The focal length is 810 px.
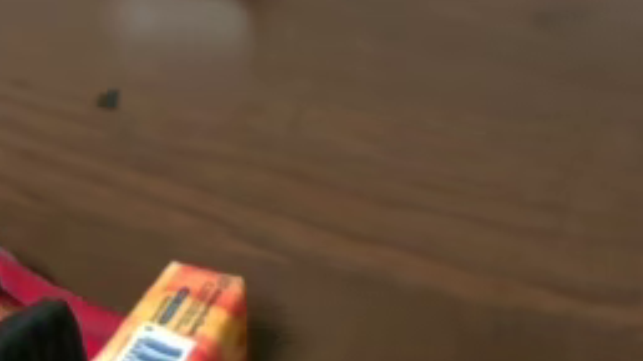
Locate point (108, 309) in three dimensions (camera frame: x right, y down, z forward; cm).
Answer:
(-7.2, 4.4, 31.3)

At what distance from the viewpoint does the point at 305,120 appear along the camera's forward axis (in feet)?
1.328

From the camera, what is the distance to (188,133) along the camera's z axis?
39.4cm

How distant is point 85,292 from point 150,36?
18.2cm

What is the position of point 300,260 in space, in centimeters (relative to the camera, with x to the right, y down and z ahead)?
(-0.7, 3.1, 33.5)

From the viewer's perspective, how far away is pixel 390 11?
0.495 metres

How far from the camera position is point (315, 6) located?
49.4cm

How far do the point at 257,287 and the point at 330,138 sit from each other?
9.7 cm

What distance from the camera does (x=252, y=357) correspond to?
0.983 ft

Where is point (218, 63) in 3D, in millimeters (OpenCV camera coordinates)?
(-52, -63, 439)

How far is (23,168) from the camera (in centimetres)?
37.1

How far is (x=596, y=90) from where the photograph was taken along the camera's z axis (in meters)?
0.441

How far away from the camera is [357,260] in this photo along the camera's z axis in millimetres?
336

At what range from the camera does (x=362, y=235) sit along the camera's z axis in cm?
34.7

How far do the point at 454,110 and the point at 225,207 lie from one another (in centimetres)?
13.3
